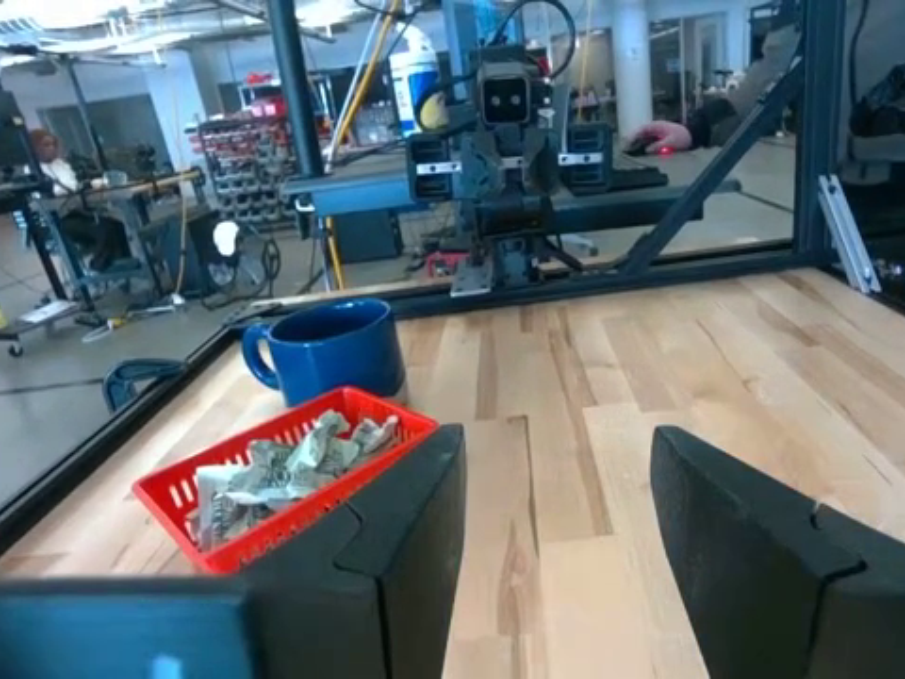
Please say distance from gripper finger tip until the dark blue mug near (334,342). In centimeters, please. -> 35.4 centimeters
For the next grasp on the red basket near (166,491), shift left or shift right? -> Left
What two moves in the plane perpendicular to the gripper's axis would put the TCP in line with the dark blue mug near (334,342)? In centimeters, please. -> Left: 13.3 centimeters / down: 9.2 centimeters
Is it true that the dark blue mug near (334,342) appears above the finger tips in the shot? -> Yes
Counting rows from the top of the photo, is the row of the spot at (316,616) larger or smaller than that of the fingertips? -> Larger
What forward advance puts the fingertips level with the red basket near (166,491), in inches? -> 8.3 inches
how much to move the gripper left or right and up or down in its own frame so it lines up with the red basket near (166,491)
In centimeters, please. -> Left: 21.1 centimeters / down: 14.8 centimeters
